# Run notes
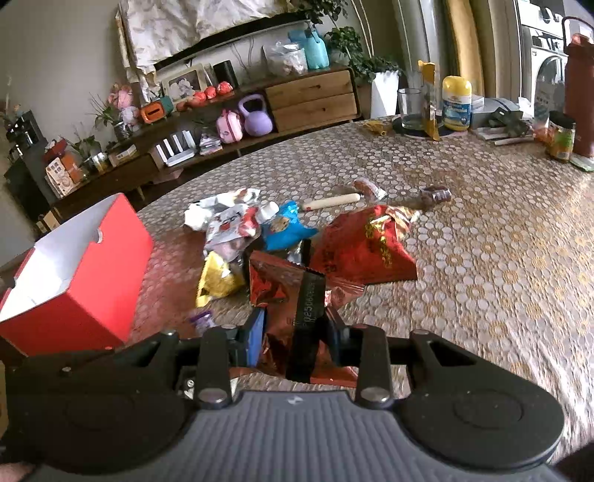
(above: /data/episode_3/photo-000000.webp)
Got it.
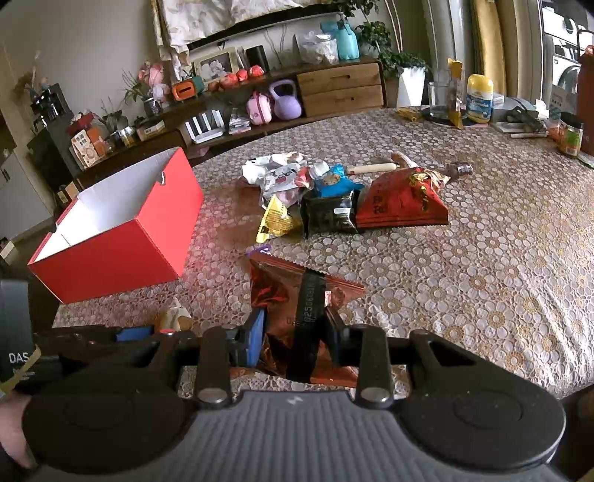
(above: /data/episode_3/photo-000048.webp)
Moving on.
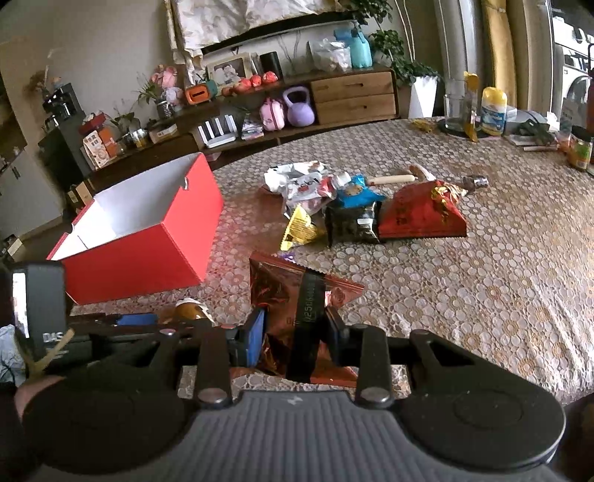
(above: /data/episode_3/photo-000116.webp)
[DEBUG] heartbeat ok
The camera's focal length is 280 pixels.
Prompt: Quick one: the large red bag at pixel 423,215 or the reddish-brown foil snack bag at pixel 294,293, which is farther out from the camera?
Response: The large red bag

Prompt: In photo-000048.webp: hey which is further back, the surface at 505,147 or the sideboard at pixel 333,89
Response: The sideboard at pixel 333,89

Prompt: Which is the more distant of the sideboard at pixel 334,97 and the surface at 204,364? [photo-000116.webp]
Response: The sideboard at pixel 334,97

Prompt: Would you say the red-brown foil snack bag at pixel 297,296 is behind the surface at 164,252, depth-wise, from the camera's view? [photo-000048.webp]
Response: No

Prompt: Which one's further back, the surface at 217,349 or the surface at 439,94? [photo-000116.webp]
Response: The surface at 439,94

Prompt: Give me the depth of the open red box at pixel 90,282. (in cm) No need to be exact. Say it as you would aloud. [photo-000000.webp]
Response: Twenty-five centimetres

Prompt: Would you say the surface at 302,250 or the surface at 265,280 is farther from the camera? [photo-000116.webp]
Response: The surface at 302,250

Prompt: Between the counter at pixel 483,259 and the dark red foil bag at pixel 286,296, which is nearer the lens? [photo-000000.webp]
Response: The dark red foil bag

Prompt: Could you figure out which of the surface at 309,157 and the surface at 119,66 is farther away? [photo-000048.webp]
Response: The surface at 119,66

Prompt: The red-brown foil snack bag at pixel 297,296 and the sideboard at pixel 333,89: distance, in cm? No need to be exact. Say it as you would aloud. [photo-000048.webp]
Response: One hundred sixty-eight centimetres

